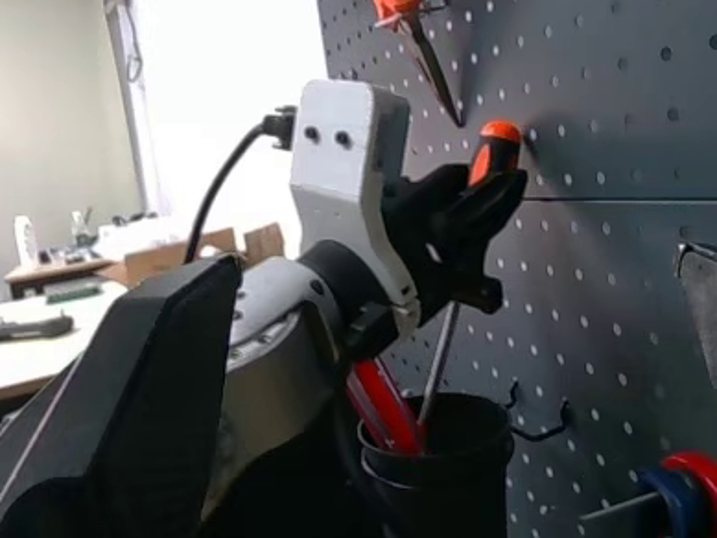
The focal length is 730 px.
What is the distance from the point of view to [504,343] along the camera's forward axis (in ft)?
1.411

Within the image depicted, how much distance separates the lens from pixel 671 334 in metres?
0.301

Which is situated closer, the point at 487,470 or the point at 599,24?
the point at 599,24

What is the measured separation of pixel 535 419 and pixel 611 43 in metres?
0.216

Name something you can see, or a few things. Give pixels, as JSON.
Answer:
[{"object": "black cup", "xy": [441, 481]}]

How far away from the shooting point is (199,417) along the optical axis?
8.7 cm

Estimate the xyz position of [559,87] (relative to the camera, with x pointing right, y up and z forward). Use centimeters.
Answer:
(9.4, 8.5, 33.0)

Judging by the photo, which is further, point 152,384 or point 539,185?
point 539,185

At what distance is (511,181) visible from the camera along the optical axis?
352 millimetres

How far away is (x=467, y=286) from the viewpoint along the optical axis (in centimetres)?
34.6

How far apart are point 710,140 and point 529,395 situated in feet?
0.658

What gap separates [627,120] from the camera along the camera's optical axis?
0.965ft

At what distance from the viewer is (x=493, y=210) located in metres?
0.345

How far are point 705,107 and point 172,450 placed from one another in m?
0.240

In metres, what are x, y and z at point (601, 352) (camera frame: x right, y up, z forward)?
(0.116, -0.040, 0.347)

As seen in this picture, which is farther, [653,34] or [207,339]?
[653,34]

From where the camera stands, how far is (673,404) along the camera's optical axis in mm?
308
